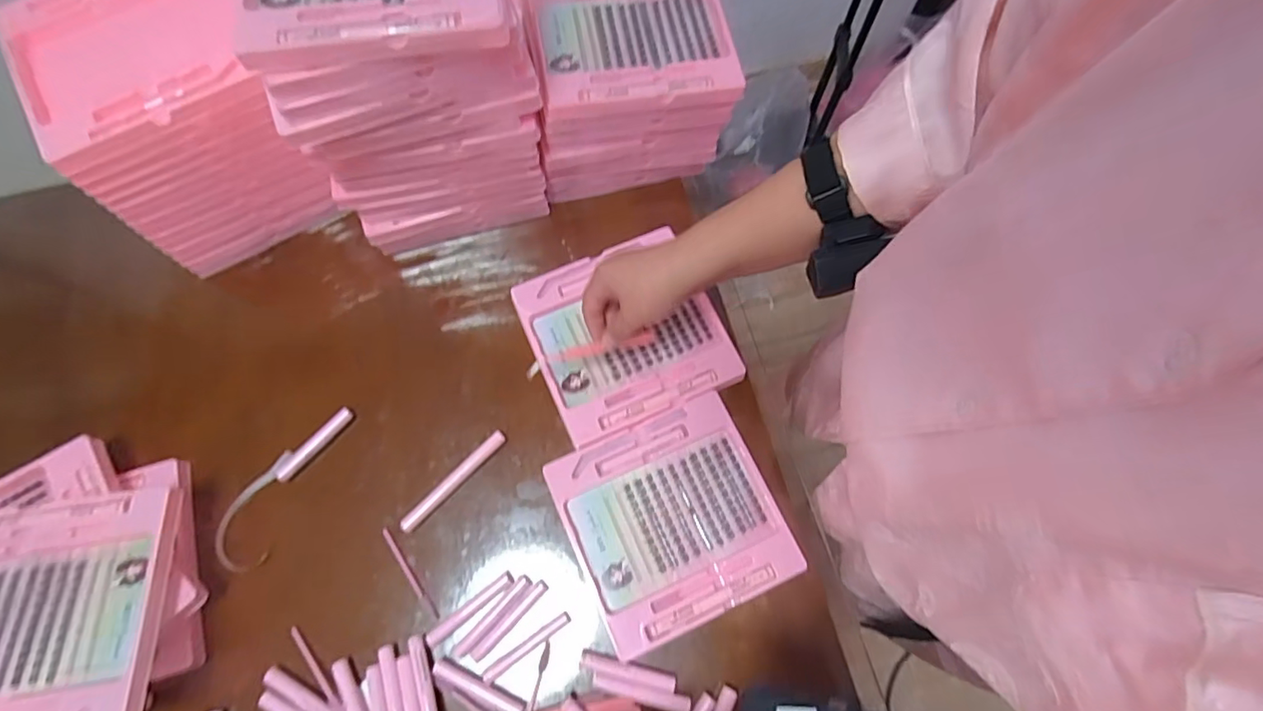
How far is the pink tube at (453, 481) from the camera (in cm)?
55.6
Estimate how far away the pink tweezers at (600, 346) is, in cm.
54.9
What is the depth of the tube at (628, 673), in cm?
50.1
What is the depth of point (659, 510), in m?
0.537
